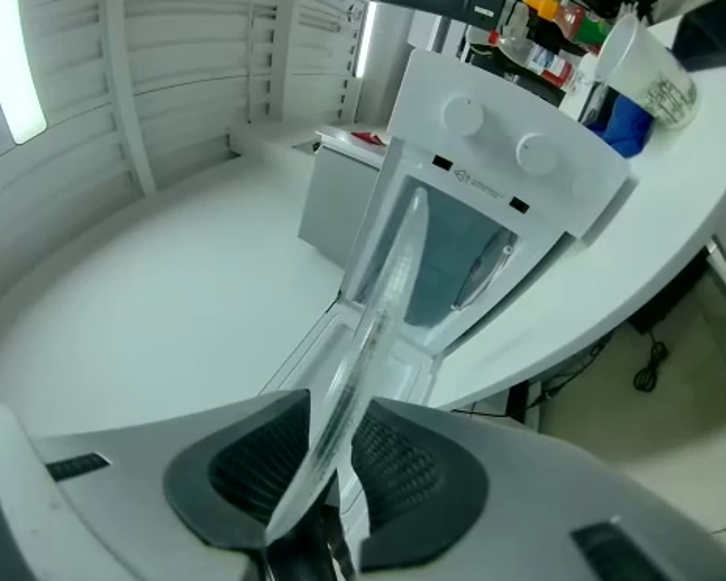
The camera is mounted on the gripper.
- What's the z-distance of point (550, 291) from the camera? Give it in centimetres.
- 25.7 cm.
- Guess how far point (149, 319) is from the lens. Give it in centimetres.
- Depth: 86.9 cm.
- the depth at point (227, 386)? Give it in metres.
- Depth: 0.830 m.
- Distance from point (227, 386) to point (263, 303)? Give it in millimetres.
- About 420 mm, straight-line.
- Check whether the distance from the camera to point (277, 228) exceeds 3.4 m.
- no
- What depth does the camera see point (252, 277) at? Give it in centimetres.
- It's 116.5 cm away.
